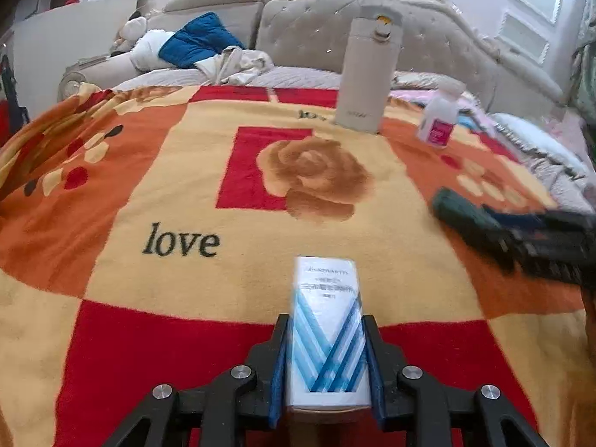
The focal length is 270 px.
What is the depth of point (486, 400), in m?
0.061
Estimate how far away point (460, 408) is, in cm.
6.5
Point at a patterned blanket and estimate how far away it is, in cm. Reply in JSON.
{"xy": [150, 220], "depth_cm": 15.9}
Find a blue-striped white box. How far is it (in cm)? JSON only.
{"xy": [327, 377], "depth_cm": 8.6}
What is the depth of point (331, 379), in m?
0.086
